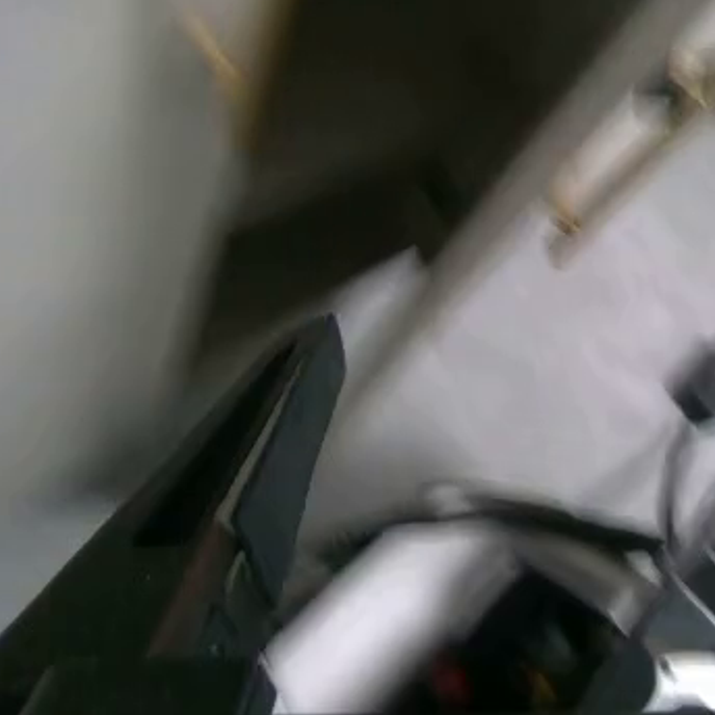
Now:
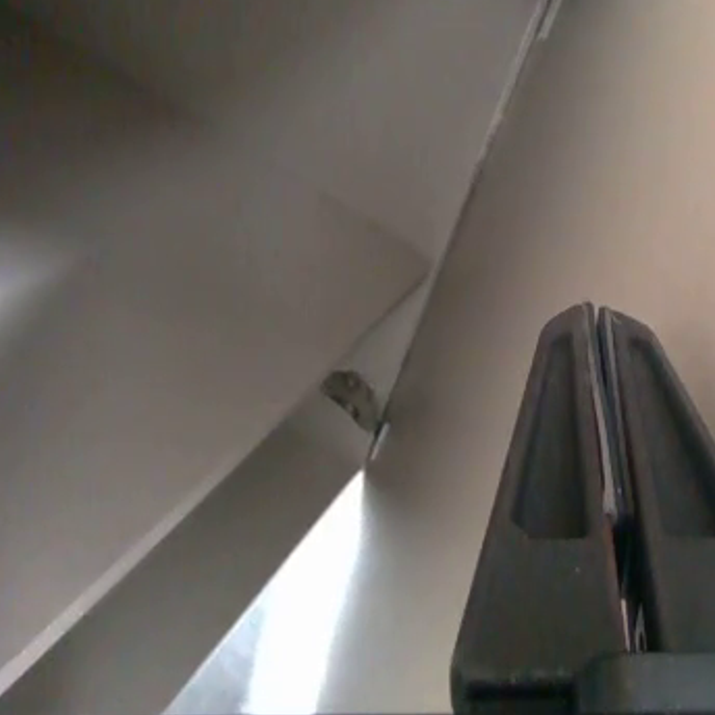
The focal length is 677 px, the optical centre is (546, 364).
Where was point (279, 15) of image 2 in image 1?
out of view
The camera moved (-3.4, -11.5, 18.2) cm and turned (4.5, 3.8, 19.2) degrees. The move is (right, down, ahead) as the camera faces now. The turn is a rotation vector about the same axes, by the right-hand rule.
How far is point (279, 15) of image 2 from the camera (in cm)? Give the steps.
In image 1: out of view, so can't triangulate
Depth by eye ≈ 41.7 cm
